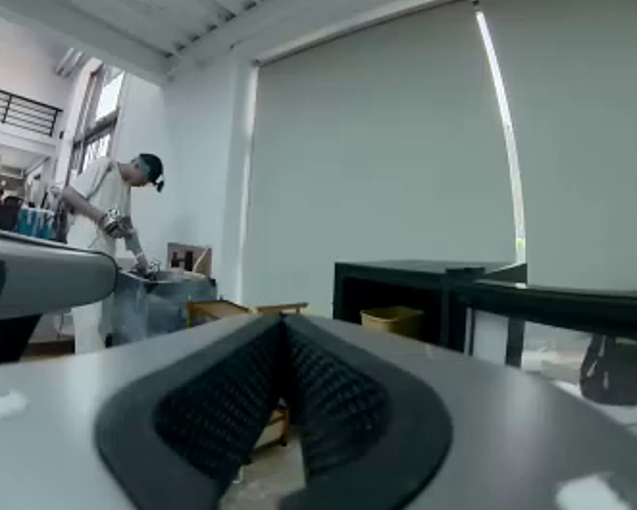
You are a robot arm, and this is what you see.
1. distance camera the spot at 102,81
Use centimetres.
420.9
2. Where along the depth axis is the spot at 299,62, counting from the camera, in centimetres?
180.9
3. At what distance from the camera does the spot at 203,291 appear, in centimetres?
187.2
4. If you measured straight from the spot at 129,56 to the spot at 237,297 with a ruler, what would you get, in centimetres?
239.4
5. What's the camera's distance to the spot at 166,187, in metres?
2.302
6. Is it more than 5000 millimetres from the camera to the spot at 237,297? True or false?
False
